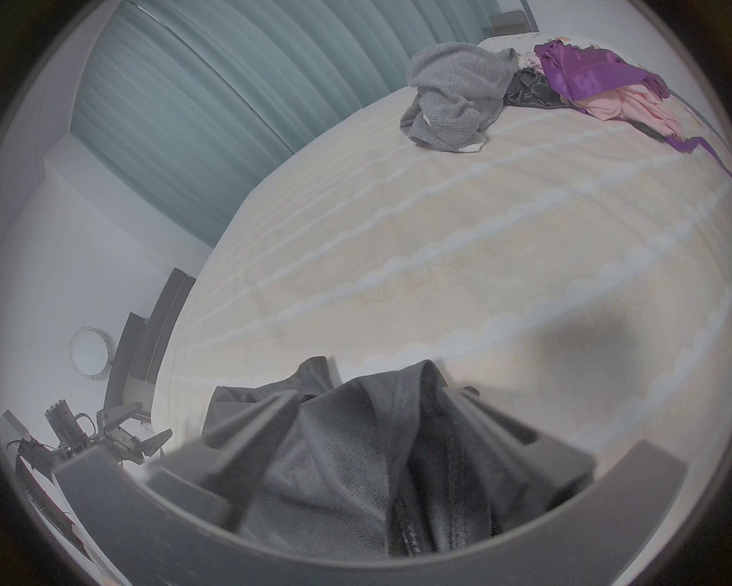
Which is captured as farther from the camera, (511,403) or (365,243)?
(365,243)

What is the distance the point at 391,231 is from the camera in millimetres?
188

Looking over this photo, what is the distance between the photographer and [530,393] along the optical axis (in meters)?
0.078

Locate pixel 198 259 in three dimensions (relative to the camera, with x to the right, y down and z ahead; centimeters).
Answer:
(-193.2, -40.3, 184.7)

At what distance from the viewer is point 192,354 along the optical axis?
1.166ft

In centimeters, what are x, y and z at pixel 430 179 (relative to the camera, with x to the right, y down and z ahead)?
(7.3, -12.8, 19.6)

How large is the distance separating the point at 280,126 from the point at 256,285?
1417 millimetres

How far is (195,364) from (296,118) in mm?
1486

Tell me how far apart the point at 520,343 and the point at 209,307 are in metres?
0.570

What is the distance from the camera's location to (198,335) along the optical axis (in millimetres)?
383

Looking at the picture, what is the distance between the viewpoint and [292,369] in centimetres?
17.2

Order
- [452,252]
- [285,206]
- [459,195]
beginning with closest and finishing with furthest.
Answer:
1. [452,252]
2. [459,195]
3. [285,206]

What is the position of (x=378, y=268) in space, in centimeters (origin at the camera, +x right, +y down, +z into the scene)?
(1.1, -2.3, 17.4)

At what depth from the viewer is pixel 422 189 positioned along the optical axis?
195 mm

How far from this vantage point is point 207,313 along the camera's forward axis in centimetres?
40.2

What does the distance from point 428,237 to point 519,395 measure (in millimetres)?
131

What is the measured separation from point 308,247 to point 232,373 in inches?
8.00

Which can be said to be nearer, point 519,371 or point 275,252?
point 519,371

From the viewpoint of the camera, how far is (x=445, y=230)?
15.4 centimetres

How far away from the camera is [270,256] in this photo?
32.3cm

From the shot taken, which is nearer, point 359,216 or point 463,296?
point 463,296

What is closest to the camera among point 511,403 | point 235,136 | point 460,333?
point 511,403
